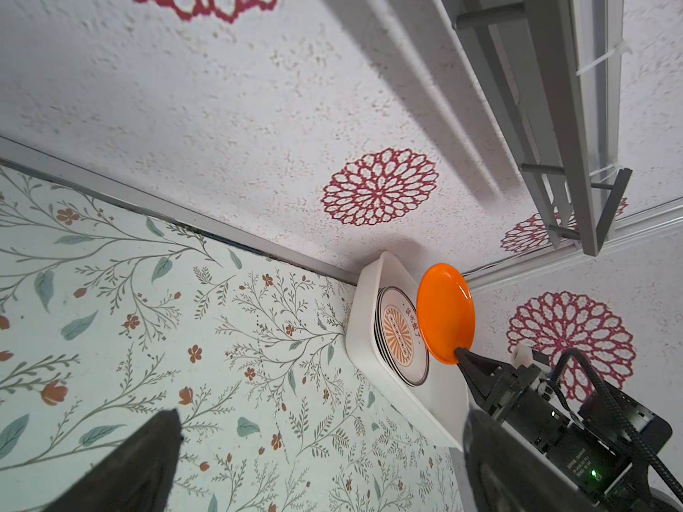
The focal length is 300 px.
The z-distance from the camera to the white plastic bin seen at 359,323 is 51.0 cm.
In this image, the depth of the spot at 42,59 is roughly 22.1 cm.
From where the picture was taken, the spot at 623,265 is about 65.2 cm away.
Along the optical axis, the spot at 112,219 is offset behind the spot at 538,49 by 15.2 cm.
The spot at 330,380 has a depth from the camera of 46.8 cm.
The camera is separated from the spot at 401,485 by 51.8 cm.
